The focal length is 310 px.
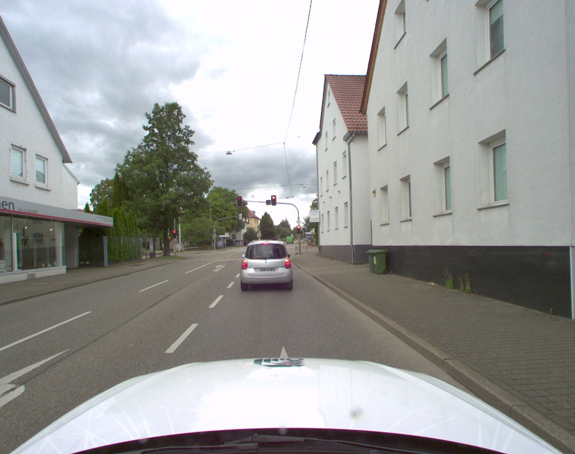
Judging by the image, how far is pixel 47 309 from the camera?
297 inches

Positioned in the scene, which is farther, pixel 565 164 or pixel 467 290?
pixel 467 290

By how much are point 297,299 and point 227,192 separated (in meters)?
72.2

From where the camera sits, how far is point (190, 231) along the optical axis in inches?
2338

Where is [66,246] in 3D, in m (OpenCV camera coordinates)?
(-15.20, 1.33, 20.38)

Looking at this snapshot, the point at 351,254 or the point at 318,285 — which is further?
the point at 351,254

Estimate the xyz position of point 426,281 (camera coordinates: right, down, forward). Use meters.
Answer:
(4.13, 1.61, 9.29)

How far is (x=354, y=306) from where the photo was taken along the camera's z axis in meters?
6.94

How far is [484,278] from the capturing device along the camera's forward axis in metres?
6.97

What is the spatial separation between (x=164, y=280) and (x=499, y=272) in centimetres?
1182

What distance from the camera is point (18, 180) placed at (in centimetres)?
1331

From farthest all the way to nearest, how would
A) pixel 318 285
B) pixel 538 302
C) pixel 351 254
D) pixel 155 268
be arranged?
pixel 155 268 → pixel 351 254 → pixel 318 285 → pixel 538 302

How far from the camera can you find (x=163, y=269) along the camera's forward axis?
19.3 meters

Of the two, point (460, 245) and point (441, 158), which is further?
point (441, 158)

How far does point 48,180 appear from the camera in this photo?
50.5 ft

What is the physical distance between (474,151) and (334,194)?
1365 centimetres

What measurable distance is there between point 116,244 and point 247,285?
680 inches

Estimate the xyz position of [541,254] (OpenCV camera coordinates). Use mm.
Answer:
(4467, 493, 5606)

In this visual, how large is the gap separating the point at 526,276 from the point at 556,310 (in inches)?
30.1

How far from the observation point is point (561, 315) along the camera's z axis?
17.2ft

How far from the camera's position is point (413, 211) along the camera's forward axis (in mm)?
10125

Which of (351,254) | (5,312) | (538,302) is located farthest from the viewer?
(351,254)

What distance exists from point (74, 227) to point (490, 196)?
76.7ft
